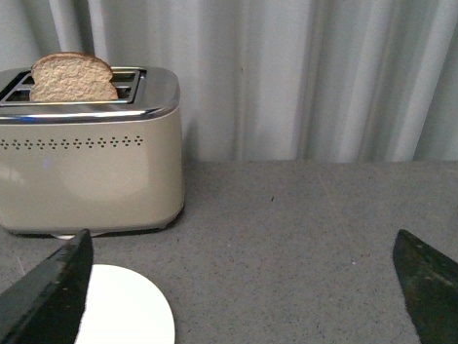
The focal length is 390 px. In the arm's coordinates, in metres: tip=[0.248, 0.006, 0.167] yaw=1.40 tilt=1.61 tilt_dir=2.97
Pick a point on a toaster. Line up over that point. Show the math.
Toaster: pixel (77, 163)
Going straight down, the gripper lands: below the picture
Offset right in the picture ~ -0.157 m
Offset up in the picture ~ 0.308 m
Picture right, in the arm's axes = (cos(yaw), sin(yaw)) = (cos(1.40), sin(1.40)) = (0.170, 0.985)
Picture up, in the arm's axes = (-sin(yaw), cos(yaw)) = (-0.985, 0.170)
Move = offset right * picture right + offset up * picture up = -0.157 * (0.170, 0.985) + 0.308 * (-0.985, 0.170) = (-0.330, -0.102) m
New position = tip + move = (0.248, 0.006) + (-0.330, -0.102) = (-0.082, -0.096) m
Length of the move = sqrt((-0.330)**2 + (-0.102)**2) = 0.345 m
Lined up before the move (within 0.02 m)? 0.345 >= 0.02, so no
